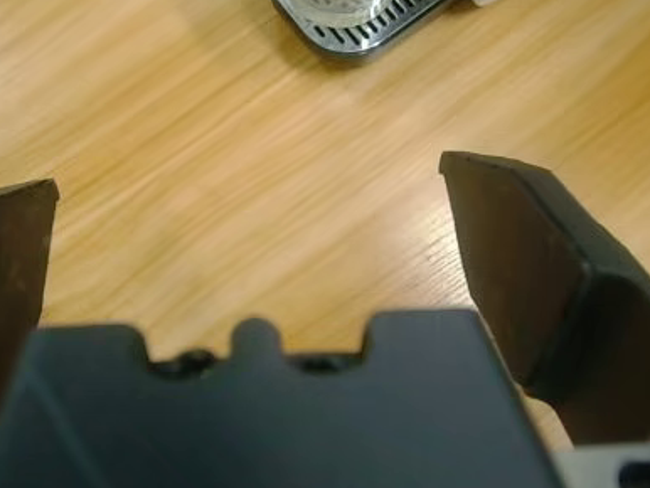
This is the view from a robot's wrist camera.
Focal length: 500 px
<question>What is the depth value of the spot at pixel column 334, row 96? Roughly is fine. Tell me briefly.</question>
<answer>The spot at pixel column 334, row 96 sits about 289 millimetres away.</answer>
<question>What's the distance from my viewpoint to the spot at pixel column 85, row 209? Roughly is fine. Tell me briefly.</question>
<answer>I'd estimate 267 millimetres.</answer>
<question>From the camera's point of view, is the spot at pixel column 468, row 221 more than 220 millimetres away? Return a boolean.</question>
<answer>false</answer>
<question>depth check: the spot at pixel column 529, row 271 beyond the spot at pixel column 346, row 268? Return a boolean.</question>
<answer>false</answer>
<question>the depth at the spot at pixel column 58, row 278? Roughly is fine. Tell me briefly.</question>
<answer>That's 261 millimetres.</answer>
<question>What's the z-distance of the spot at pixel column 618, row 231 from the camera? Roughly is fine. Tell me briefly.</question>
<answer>I'd say 294 millimetres.</answer>
